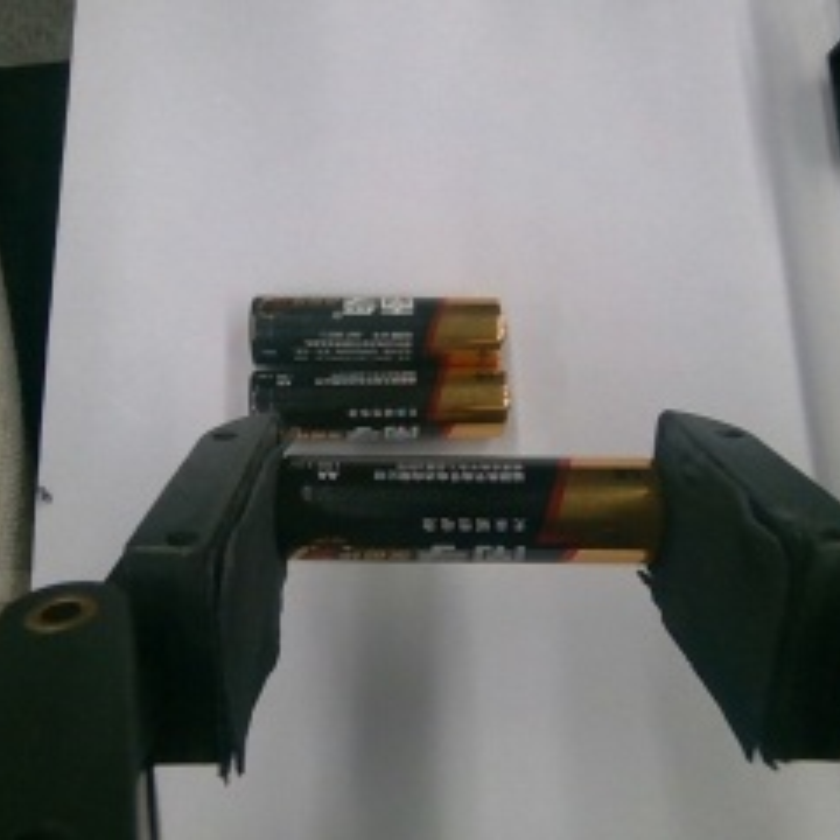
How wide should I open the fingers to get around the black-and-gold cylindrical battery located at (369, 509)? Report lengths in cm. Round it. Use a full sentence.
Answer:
To grasp the black-and-gold cylindrical battery located at (369, 509), the gripper must open about 1 cm.
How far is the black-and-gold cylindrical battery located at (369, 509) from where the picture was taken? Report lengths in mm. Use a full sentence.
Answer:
The range from the camera to the black-and-gold cylindrical battery located at (369, 509) is 83 mm.
